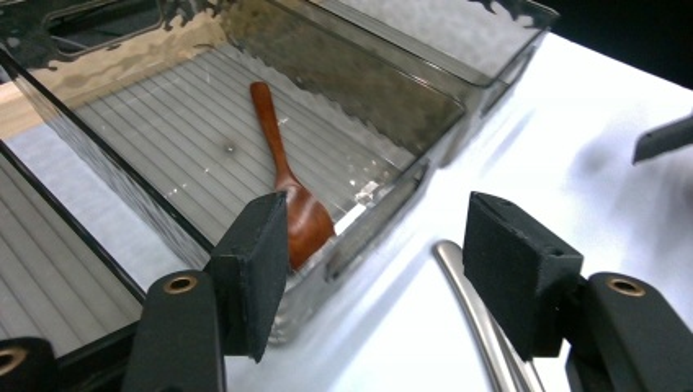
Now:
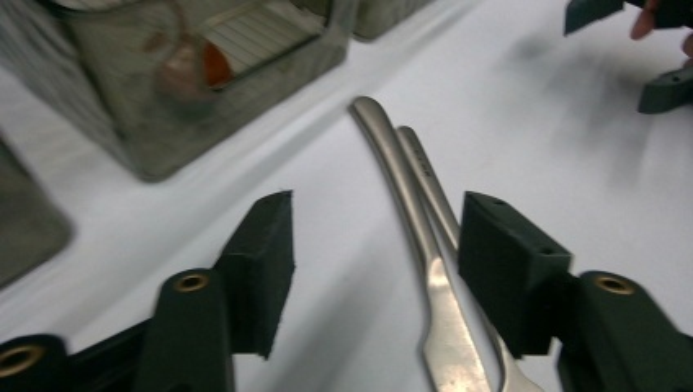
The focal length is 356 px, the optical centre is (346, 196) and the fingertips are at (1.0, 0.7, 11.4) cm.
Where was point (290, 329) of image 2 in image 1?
out of view
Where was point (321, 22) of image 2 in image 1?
[421, 167]
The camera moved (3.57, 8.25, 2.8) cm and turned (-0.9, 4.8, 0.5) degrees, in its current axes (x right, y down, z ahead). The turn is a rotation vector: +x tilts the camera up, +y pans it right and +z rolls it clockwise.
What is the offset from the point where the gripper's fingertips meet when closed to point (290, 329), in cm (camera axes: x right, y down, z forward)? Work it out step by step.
In image 1: out of view, so can't triangulate
Estimated depth: about 13.3 cm
Right of the camera = (x - centre x) * depth / focal length = (290 - 346) * 13.3 / 356 = -2.1 cm
Down from the camera = (y - centre y) * depth / focal length = (329 - 196) * 13.3 / 356 = 5.0 cm
From the fingertips = (right, down, depth) - fingertips = (-2.1, 5.0, 13.3) - (1.0, 0.7, 11.4) = (-3.1, 4.3, 1.9) cm
If I closed now, would that point be between the fingertips? no
